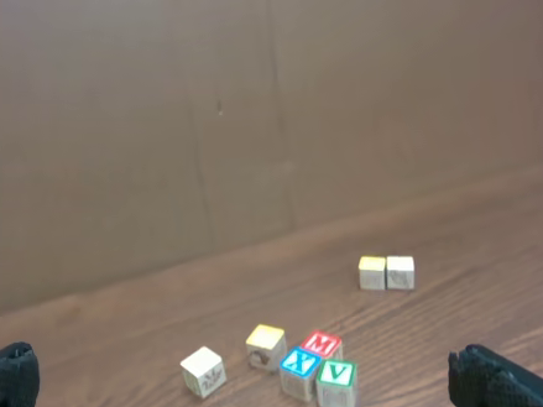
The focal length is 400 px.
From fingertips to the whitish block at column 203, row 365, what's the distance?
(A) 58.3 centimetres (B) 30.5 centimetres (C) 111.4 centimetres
B
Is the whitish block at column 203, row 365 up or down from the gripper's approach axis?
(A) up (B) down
B
